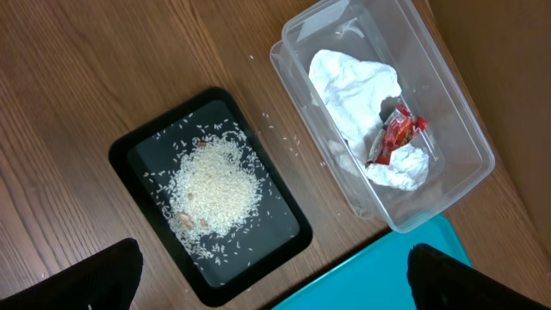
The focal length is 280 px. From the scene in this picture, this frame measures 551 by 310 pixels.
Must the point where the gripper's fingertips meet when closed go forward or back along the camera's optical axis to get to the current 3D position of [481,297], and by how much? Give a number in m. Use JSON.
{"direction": "back", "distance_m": 0.032}

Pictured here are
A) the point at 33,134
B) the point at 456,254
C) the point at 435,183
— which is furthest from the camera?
the point at 456,254

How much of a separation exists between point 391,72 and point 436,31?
0.15 meters

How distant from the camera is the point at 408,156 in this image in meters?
0.46

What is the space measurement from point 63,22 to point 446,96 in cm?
56.1

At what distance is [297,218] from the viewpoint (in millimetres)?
445

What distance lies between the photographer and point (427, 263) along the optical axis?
8.5 centimetres

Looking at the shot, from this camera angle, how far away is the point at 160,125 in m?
0.41

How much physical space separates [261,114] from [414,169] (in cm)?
26.6

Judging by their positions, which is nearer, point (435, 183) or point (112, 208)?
point (112, 208)

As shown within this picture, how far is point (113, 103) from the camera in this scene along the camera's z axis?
1.326 ft

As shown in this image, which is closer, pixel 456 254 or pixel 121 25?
pixel 121 25

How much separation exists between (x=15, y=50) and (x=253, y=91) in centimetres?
33.4

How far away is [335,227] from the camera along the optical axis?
0.46 meters

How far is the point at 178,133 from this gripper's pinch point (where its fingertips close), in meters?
0.36

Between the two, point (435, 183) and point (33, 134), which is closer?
point (33, 134)

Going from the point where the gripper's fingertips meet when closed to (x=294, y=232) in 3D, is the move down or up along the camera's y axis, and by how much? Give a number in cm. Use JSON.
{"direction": "down", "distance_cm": 8.8}

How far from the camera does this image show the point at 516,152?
491 millimetres

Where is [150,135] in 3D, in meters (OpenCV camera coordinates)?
(-0.187, -0.031, 0.410)

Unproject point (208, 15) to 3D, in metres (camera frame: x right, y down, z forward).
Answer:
(-0.106, -0.218, 0.431)

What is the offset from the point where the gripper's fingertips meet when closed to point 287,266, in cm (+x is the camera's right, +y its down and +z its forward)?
(1.8, 14.1, 34.8)

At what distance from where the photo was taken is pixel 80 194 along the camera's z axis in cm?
39.3

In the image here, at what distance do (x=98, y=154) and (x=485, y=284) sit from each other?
1.489 feet

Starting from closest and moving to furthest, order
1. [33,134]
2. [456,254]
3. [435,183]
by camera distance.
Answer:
[33,134]
[435,183]
[456,254]

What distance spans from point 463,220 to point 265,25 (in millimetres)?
486

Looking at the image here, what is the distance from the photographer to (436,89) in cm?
41.0

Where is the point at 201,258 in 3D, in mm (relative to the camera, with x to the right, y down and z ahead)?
(-114, 154, 420)
